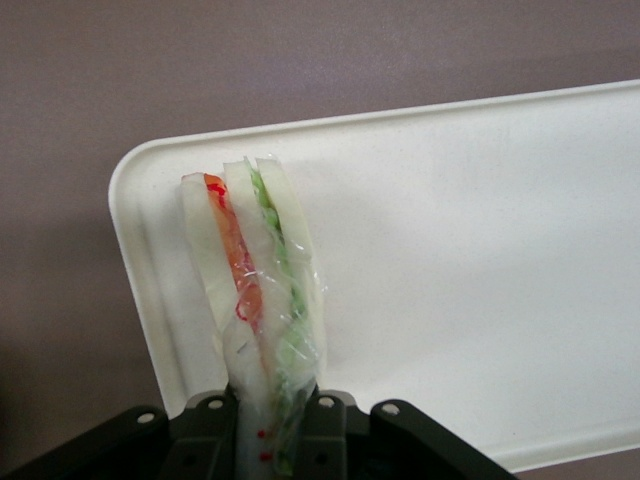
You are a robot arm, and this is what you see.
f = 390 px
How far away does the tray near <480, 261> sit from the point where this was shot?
25.2 centimeters
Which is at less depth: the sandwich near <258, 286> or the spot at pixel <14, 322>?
the sandwich near <258, 286>
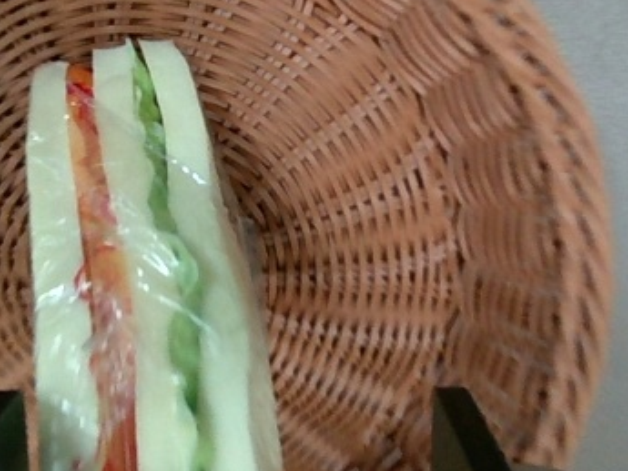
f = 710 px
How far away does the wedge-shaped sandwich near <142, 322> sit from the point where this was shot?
16.7 centimeters
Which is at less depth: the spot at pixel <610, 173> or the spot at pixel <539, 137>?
the spot at pixel <539, 137>
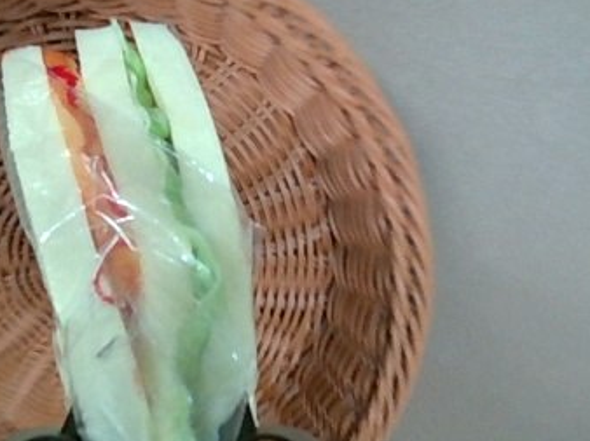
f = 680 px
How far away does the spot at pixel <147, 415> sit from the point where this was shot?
11.9 centimeters
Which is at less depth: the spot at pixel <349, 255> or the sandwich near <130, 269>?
the sandwich near <130, 269>
